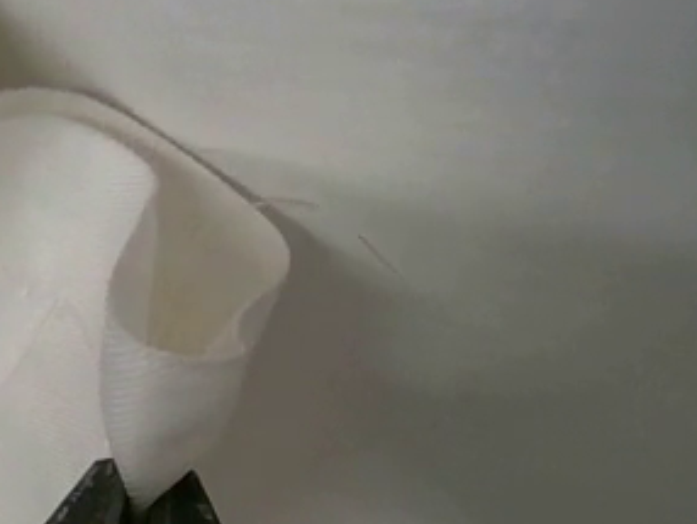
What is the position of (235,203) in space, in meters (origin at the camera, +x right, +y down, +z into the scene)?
(-0.019, -0.010, 0.162)

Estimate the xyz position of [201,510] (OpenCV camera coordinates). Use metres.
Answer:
(-0.018, 0.031, 0.117)

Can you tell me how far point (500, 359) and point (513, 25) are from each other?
0.182 ft

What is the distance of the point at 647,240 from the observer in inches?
5.83

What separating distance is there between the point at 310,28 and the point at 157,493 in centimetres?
7.2

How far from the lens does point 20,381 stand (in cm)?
18.5

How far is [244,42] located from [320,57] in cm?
1.2

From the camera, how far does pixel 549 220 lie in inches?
5.95

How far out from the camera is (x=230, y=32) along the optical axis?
151 millimetres

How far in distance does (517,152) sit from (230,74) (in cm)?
4.6

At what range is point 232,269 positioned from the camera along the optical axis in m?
0.17

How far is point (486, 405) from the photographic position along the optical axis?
6.87 inches

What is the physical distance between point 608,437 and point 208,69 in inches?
3.56

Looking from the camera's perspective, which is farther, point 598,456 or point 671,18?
point 598,456

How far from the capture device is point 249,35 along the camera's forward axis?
0.494 feet

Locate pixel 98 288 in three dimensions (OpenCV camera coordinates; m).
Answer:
(-0.046, 0.005, 0.172)

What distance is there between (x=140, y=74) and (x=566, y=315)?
0.08 m

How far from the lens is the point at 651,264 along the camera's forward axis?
0.15 meters

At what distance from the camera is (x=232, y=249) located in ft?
0.54

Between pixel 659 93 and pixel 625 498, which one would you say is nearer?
pixel 659 93
